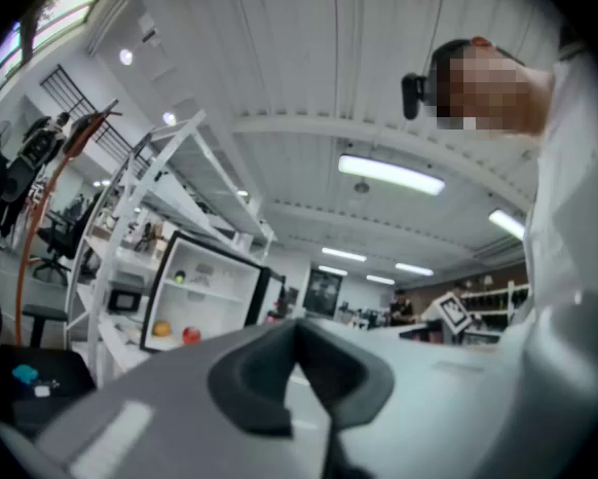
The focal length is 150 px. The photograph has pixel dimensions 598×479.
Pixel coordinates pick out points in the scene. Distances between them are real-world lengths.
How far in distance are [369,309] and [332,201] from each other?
5044mm

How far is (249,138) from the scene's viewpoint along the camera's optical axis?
1.877 metres

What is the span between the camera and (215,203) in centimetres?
164.3

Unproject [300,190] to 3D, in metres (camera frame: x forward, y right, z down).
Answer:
(2.763, 0.030, -0.896)

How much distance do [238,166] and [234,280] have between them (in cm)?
187.9

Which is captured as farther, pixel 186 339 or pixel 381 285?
pixel 381 285

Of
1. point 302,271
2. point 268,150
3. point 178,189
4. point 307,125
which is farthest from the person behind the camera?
point 302,271

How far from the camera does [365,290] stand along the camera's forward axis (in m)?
5.878

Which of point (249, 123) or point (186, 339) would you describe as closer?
point (186, 339)

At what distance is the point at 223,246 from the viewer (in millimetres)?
1533

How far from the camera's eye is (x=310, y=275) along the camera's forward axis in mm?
5980

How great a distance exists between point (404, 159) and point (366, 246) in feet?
9.815

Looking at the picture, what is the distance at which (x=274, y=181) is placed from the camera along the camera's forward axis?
2684 mm

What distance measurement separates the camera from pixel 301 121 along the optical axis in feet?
4.568

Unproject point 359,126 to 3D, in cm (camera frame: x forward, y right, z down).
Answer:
(129.9, 60.2, -112.2)

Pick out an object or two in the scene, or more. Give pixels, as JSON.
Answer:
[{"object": "fridge", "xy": [210, 287]}]

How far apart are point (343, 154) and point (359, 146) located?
0.378 metres

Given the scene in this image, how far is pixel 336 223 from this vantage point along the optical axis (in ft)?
10.362
